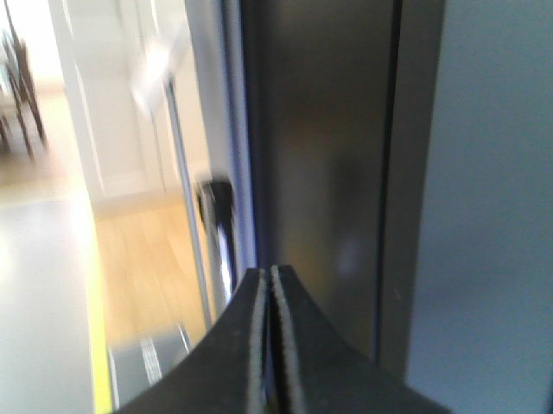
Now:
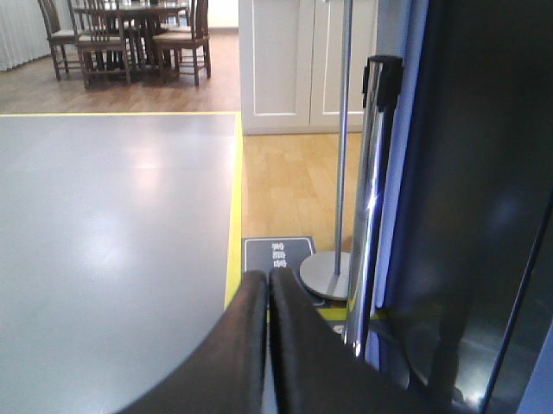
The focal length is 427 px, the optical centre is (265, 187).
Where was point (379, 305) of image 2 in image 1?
hidden
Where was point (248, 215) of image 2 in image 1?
[111, 314]
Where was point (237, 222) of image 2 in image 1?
[99, 328]
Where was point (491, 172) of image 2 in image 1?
[326, 280]
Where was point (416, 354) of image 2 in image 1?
out of view
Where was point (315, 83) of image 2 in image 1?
[163, 151]
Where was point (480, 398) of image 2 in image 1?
out of view
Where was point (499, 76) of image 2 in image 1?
[315, 195]
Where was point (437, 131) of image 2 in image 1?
[277, 231]
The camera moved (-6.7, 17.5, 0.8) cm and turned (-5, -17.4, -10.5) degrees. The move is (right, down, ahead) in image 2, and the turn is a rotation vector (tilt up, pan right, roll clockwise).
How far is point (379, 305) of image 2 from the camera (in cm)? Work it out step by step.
In image 1: hidden, so can't triangulate
Estimated depth: about 138.7 cm
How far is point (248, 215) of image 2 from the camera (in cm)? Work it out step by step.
In image 1: (111, 314)
Lens distortion: small
Without the rotation = (111, 314) rotated by (5, 17.4, 10.5) degrees = (233, 251)
Parallax in y = 251 - 215 = 36 px
Pixels from centre = 251 - 187 = 64 px
Depth = (focal length * move down - pixels from centre * move ahead) / parallax = (427 * 17.5 - 64 * 0.8) / 36 = (7472.5 - 51.2) / 36 = 7421.3 / 36 = 206.1 cm
